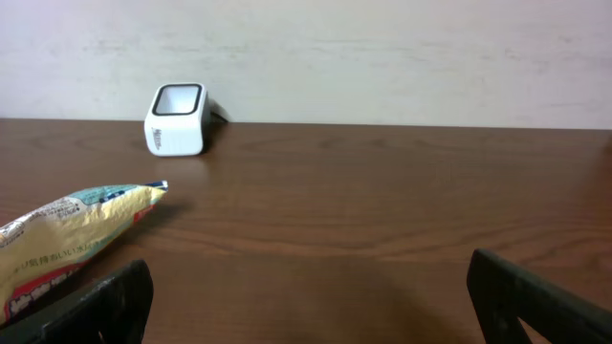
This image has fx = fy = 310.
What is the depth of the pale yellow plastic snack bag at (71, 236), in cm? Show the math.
Real size ~ 5.9 cm
Edges: (48, 204), (88, 259)
Size in the image = sqrt((88 - 48)**2 + (259 - 204)**2) = 68 px
Depth = focal length * real size / size in the image = 310 * 5.9 / 68 = 26.9 cm
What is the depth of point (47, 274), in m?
0.249
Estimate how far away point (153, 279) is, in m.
0.292
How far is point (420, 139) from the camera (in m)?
0.543
